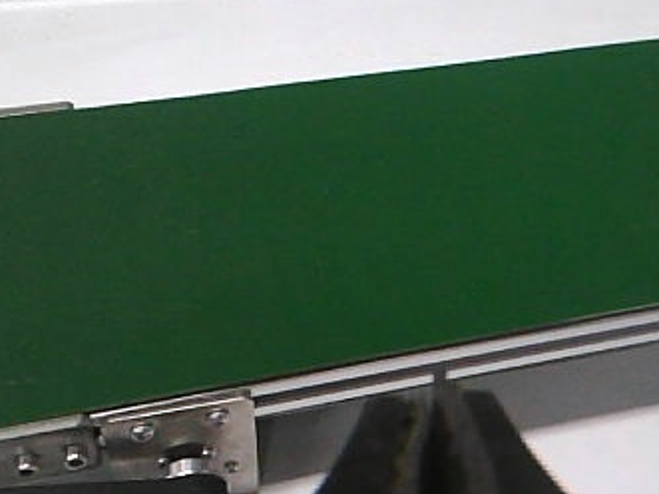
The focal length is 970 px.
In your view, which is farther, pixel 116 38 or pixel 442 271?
pixel 116 38

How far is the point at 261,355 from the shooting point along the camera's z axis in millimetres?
340

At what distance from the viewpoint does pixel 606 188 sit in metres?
0.387

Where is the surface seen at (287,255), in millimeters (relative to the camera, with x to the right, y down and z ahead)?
(-15, 3, 368)

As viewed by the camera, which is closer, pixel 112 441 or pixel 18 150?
pixel 112 441

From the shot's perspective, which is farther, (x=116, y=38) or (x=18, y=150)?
(x=116, y=38)

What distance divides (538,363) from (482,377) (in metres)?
0.022

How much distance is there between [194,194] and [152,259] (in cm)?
3.5

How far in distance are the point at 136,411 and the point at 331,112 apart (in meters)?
0.156

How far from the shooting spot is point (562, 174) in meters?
0.392

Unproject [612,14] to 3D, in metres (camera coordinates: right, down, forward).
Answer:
(0.171, -0.141, 0.578)

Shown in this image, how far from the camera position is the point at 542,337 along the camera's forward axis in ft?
1.133

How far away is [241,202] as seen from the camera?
386 mm

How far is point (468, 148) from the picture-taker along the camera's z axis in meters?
0.403

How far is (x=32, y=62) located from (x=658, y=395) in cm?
36.7

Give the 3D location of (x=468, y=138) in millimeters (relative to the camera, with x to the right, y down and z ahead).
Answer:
(59, -46, 407)

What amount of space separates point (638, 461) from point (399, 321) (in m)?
0.121

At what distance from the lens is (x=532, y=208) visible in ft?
1.248

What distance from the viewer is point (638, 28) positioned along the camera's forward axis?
22.36 inches

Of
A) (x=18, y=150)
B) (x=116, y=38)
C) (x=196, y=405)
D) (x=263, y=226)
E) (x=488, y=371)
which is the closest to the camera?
(x=196, y=405)

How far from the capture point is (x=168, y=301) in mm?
356

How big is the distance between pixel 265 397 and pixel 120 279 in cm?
7.1

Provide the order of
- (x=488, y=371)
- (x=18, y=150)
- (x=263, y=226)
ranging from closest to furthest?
(x=488, y=371), (x=263, y=226), (x=18, y=150)
